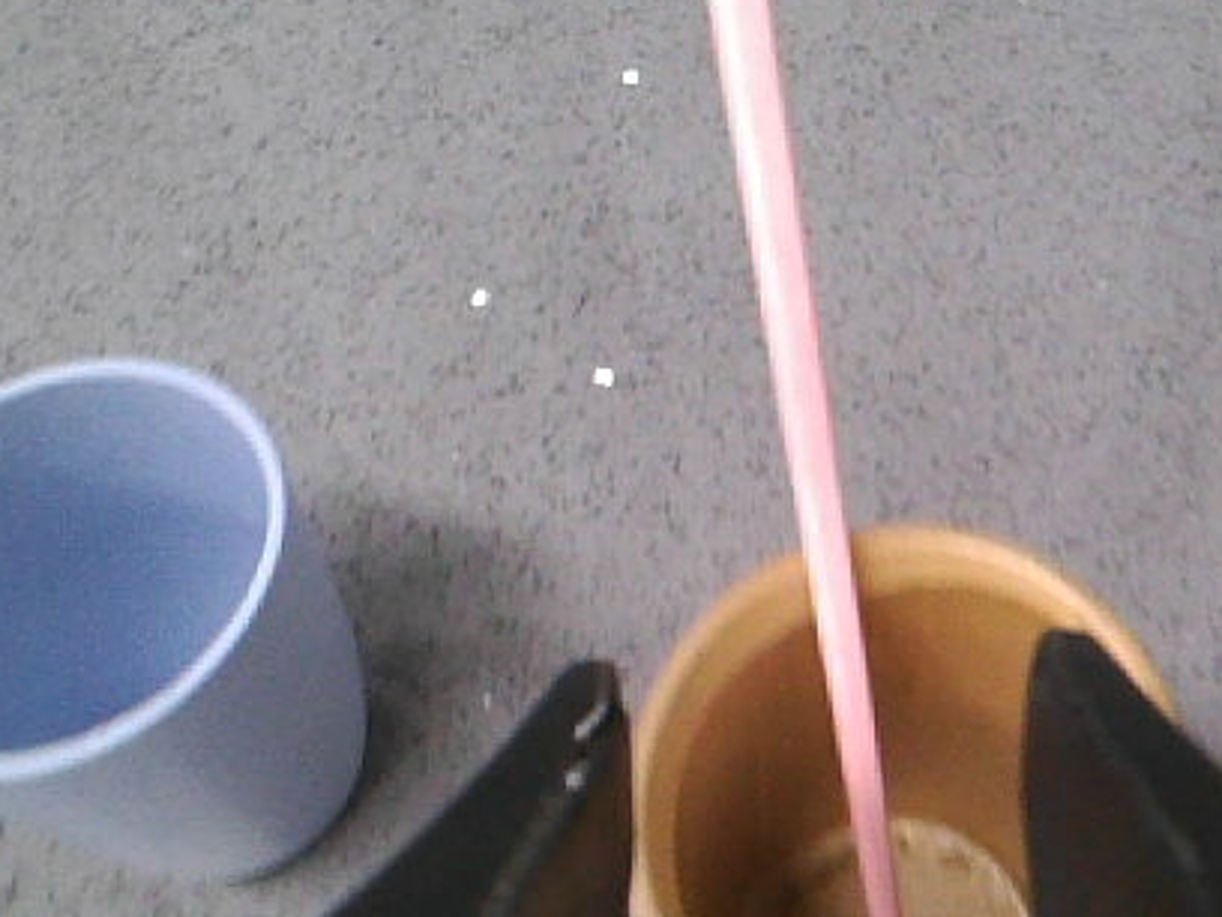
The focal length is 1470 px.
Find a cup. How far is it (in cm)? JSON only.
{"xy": [112, 636], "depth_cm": 31.8}
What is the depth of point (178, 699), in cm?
24.0
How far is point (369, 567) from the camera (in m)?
0.371
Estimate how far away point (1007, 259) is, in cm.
42.8
